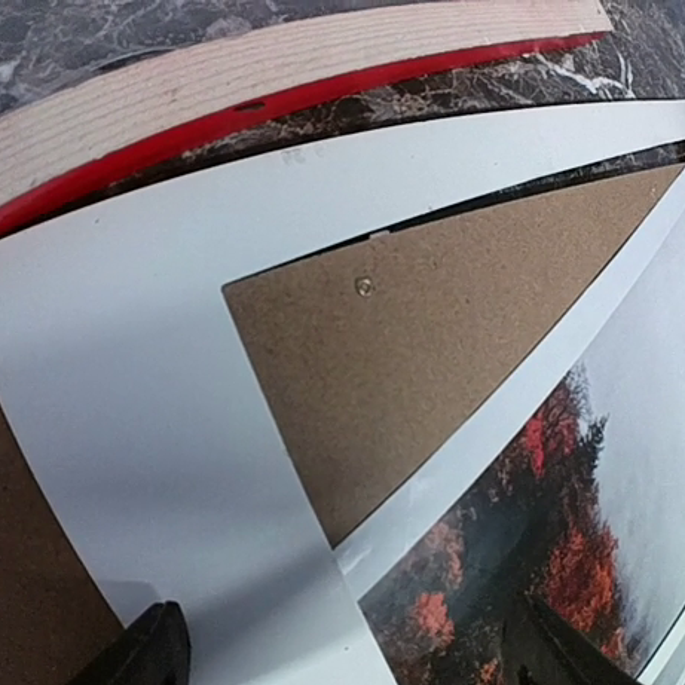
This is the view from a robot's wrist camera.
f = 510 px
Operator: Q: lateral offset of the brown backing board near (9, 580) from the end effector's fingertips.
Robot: 67 mm to the left
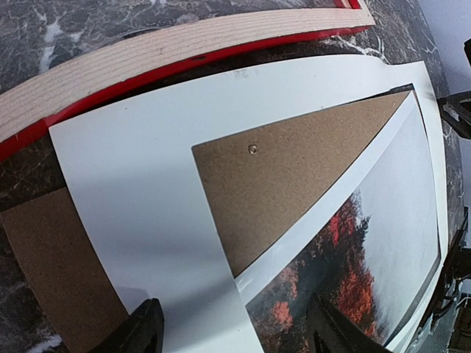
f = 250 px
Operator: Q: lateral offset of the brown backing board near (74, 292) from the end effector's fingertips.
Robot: 63 mm to the left
